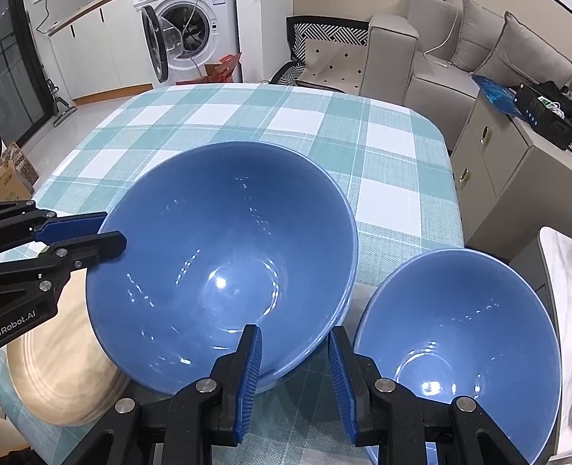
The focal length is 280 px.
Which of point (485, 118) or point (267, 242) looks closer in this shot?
point (267, 242)

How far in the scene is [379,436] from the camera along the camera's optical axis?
0.06 metres

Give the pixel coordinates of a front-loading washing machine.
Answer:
(187, 33)

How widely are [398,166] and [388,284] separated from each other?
24.8 cm

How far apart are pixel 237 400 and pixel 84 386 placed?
8.14 inches

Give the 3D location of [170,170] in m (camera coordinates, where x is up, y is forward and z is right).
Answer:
(0.048, 0.188, -0.086)

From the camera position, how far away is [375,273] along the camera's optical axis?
0.25 metres

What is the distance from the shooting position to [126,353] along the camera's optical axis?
12.6 cm

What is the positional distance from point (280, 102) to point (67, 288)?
43.2 cm

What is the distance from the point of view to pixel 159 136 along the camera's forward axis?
0.41 metres

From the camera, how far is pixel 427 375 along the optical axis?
0.17 m

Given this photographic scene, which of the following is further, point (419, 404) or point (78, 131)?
point (78, 131)

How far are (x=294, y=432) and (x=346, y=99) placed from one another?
51.1 cm

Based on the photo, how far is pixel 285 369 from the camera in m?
0.11

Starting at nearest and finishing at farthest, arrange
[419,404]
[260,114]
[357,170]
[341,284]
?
1. [419,404]
2. [341,284]
3. [357,170]
4. [260,114]

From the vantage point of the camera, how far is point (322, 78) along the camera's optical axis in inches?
62.13

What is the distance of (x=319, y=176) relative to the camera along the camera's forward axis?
16.6cm

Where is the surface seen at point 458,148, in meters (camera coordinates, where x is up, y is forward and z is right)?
(0.322, 0.814, 0.612)
